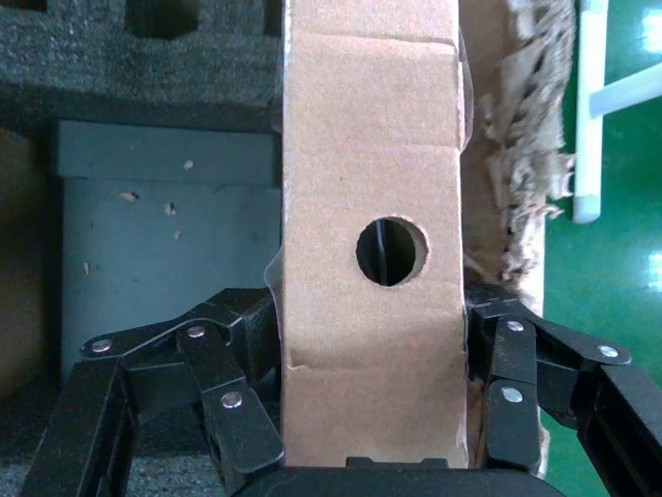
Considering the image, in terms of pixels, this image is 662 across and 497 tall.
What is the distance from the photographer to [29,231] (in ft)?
1.167

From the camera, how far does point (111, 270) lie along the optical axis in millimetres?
360

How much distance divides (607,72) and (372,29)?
1148 millimetres

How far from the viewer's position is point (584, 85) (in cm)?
101.3

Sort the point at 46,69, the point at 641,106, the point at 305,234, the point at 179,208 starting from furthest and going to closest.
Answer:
the point at 641,106, the point at 179,208, the point at 46,69, the point at 305,234

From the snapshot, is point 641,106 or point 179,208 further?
point 641,106

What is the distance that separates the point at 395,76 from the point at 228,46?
18.2 centimetres

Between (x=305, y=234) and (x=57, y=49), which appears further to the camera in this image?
(x=57, y=49)

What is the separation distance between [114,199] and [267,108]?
153mm

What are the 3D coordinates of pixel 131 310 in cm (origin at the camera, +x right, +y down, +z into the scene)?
(-15.9, 4.9, 36.5)

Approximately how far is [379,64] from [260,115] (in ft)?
0.618

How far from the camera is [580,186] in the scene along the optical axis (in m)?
1.035

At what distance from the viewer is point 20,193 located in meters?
0.349

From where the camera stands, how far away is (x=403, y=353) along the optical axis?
125mm

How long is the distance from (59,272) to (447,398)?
34.6cm

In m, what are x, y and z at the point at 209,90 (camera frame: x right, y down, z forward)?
(-0.074, -0.097, 0.280)

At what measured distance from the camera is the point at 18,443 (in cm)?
29.6

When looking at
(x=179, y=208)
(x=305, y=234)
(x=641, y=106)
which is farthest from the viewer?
(x=641, y=106)

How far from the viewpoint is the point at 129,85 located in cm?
27.3

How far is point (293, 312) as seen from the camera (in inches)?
4.81

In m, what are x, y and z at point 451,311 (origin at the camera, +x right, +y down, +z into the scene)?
(0.034, 0.018, 0.126)

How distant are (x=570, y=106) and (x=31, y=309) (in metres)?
1.107

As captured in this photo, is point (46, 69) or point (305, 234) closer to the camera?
point (305, 234)
